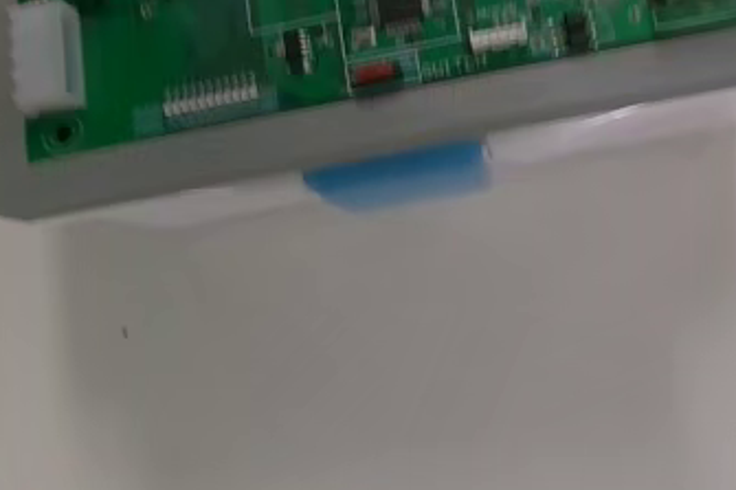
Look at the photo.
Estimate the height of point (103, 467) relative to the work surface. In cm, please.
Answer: It's 0.0 centimetres up.
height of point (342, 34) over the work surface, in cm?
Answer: It's 14.7 centimetres up.
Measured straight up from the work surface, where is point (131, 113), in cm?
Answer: It's 14.7 centimetres up.
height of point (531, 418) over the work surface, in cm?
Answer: It's 0.0 centimetres up.
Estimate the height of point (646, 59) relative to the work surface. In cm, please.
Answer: Its height is 14.6 centimetres.
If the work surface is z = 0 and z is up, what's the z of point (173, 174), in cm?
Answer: Its height is 14.6 centimetres.
